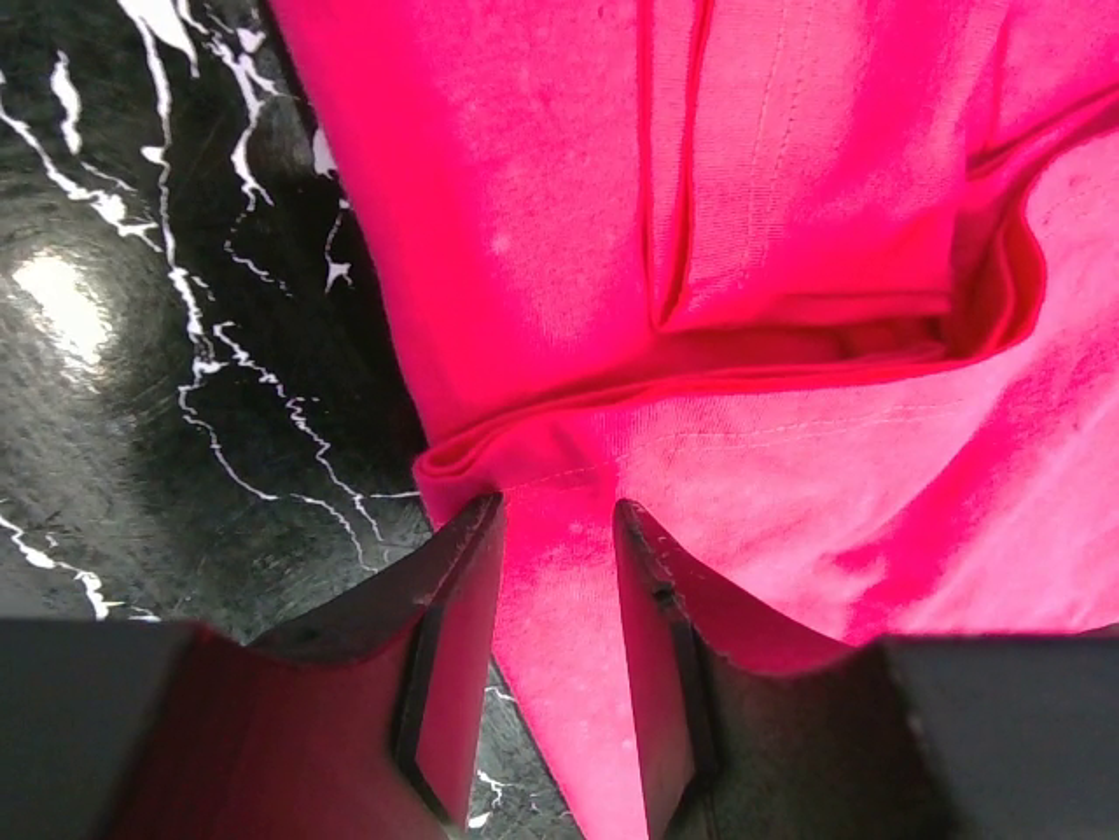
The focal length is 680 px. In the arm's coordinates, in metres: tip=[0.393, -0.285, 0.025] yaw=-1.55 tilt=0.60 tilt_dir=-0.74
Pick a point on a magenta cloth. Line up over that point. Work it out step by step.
Magenta cloth: pixel (759, 270)
Going straight down, the gripper lands at: (553, 514)
Gap right in the picture ~ 0.042 m
Gap up in the picture ~ 0.051 m
Picture right, in the arm's axes = (cos(yaw), sin(yaw)) = (cos(-1.55), sin(-1.55)) = (0.021, -1.000)
Picture up, in the arm's axes = (-sin(yaw), cos(yaw)) = (1.000, 0.021)
Move = gap right * picture right + gap up * picture up = 0.042 * (0.021, -1.000) + 0.051 * (1.000, 0.021) = (0.052, -0.041) m
New position = tip + move = (0.393, -0.285) + (0.052, -0.041) = (0.445, -0.326) m
Distance to move = sqrt(0.052**2 + (-0.041)**2) = 0.066 m
Lined up already (within 0.02 m)? 0.066 >= 0.02, so no
